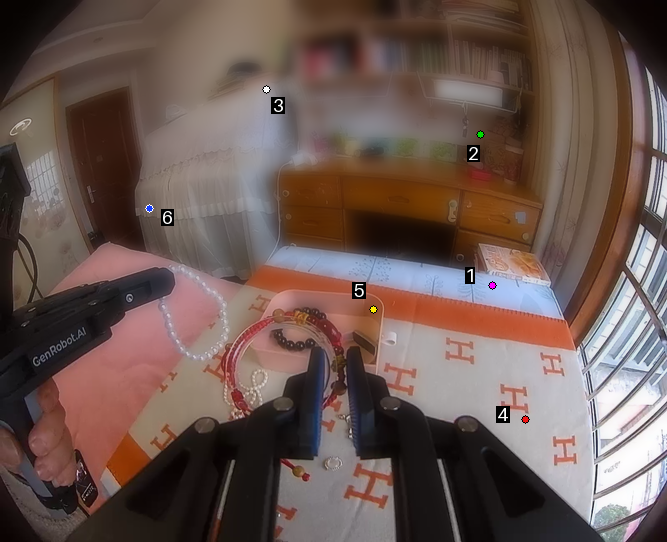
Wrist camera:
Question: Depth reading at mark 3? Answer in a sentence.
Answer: I'd estimate 0.987 m.

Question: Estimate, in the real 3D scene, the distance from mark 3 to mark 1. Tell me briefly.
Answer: Approximately 1.333 m.

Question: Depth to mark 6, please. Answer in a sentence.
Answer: That's 1.590 m.

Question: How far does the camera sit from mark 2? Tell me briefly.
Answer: 1.015 m or so.

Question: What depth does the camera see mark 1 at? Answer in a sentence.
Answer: It's about 0.452 m away.

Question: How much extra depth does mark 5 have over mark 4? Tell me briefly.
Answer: Approximately 0.163 m.

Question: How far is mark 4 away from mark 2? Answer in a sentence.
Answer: I'd say 1.372 m.

